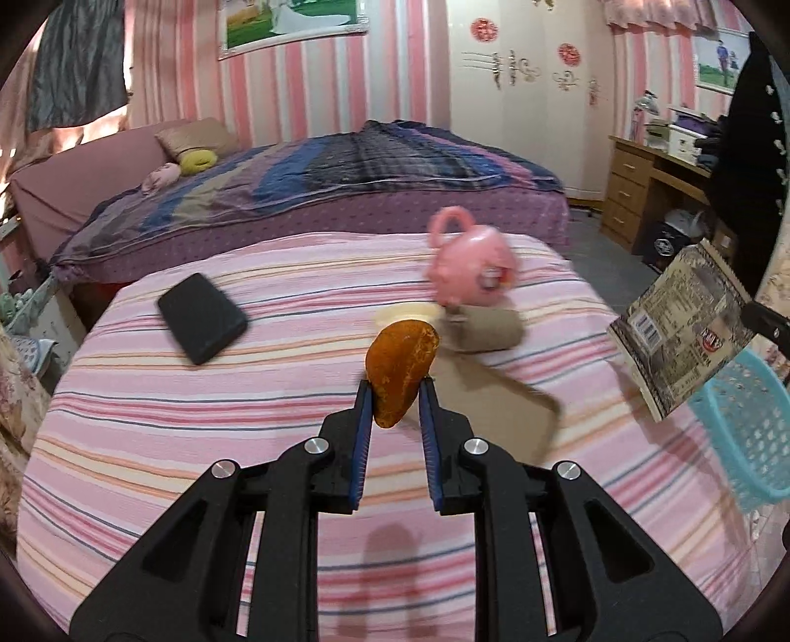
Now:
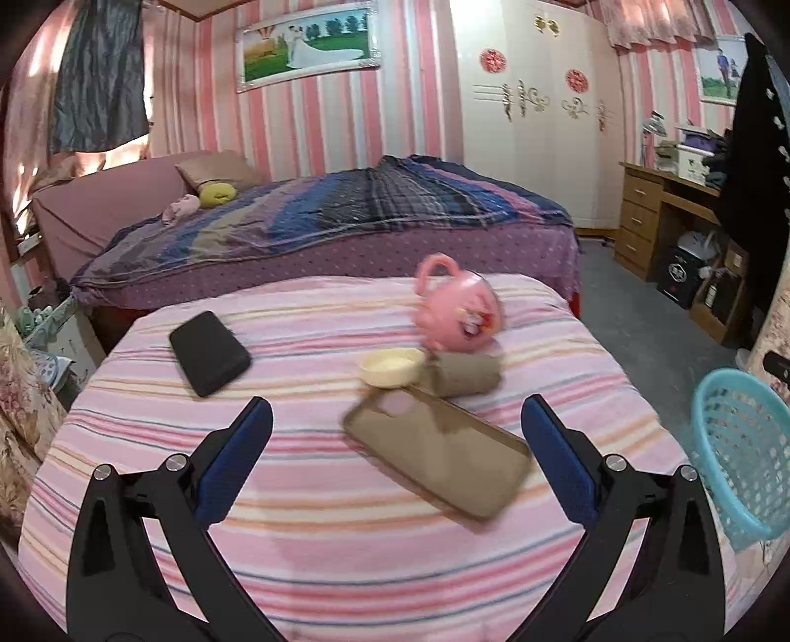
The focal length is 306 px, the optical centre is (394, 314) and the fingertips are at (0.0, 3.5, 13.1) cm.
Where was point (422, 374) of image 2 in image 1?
[443, 329]
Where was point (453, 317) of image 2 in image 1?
[471, 270]
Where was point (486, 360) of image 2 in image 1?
[509, 315]
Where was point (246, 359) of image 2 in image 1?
[244, 321]
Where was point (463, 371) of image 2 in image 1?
[494, 324]
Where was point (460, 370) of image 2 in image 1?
[490, 324]
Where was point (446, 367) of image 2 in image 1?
[473, 320]
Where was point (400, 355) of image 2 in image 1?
[415, 310]
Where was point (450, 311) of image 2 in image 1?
[468, 265]
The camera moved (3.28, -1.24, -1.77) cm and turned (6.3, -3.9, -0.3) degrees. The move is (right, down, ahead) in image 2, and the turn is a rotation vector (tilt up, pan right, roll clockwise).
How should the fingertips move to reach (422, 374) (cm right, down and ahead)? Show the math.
In image 1: (443, 329)
Lens distortion: small
Without the rotation = (443, 329) rotated by (-6.3, 3.9, 0.3) degrees = (465, 364)
Shift in x = 465 − 422 = 43 px
Pixels from centre = 465 − 394 = 71 px
Depth = (focal length × move right − pixels from centre × move ahead) / shift = (306 × 3.28 − 71 × (-1.77)) / 43 = (1003.68 − (-125.67)) / 43 = 1129.35 / 43 = 26.3 cm
Right of the camera = (x − centre x) × depth / focal length = (422 − 394) × 26.3 / 306 = 2.4 cm
Down from the camera = (y − centre y) × depth / focal length = (374 − 314) × 26.3 / 306 = 5.2 cm
Offset = (right, down, depth) − fingertips = (2.4, 5.2, 26.3) − (0.0, 3.5, 13.1) = (2.4, 1.7, 13.2) cm
Would the fingertips close on that exact spot? no
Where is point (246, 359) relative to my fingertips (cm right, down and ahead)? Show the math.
In image 1: (244, 321)
Lens distortion: too large to triangulate
Depth ≈ 31.0 cm
Right of the camera ≈ -16.5 cm
Down from the camera ≈ 5.0 cm
Offset = (right, down, depth) − fingertips = (-16.5, 5.0, 31.0) − (0.0, 3.5, 13.1) = (-16.5, 1.5, 17.9) cm
Would the fingertips close on that exact spot? no
